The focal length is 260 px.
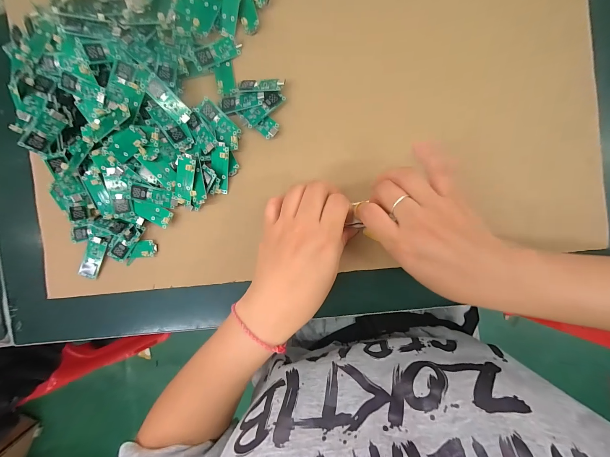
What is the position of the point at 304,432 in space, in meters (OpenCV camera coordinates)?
(0.000, 0.140, 0.178)

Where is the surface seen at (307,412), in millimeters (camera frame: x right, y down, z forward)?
(2, 135, 190)

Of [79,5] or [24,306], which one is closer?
[79,5]

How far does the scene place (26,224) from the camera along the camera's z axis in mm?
337

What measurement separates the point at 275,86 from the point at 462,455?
31.8cm

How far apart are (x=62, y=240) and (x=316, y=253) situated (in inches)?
13.12

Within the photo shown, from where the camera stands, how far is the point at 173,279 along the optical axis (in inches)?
11.35

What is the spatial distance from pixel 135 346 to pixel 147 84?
984 mm

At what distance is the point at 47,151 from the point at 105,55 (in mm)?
112

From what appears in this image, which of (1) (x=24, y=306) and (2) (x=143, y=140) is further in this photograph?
(1) (x=24, y=306)

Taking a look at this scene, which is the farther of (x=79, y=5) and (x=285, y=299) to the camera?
(x=79, y=5)

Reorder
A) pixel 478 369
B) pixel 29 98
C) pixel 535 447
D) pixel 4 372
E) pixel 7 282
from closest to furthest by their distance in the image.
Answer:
pixel 535 447 < pixel 478 369 < pixel 29 98 < pixel 7 282 < pixel 4 372

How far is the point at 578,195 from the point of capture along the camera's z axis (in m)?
0.235

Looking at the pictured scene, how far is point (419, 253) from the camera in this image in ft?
0.628

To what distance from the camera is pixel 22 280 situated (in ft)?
1.085

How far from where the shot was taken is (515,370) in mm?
210

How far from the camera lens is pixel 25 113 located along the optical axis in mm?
250

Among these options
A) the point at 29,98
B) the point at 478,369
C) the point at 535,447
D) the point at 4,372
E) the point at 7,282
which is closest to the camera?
the point at 535,447

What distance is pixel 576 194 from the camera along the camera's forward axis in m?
0.236

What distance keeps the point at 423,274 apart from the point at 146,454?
0.894 ft

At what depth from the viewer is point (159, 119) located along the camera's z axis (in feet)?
0.852

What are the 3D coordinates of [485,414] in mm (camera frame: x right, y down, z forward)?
(114, 118, 165)

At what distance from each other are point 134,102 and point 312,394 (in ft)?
1.020
